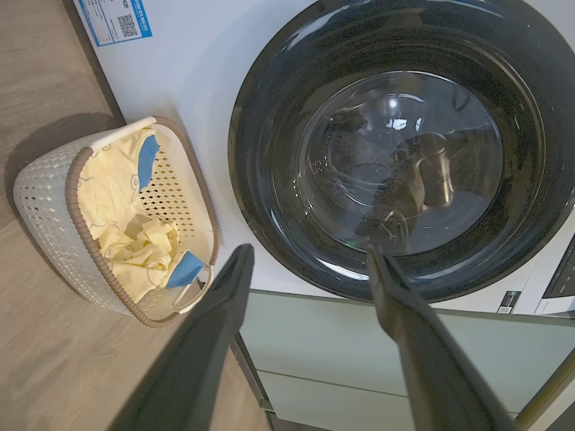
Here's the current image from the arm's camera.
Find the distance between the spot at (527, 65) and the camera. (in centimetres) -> 28.5
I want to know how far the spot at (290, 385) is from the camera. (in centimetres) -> 99.4
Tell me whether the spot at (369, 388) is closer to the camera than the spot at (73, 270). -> no
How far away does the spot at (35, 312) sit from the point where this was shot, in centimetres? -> 43.8
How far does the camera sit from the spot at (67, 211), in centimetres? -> 34.3
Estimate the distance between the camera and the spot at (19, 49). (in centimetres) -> 40.4
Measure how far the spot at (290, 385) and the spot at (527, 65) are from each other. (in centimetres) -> 105.2
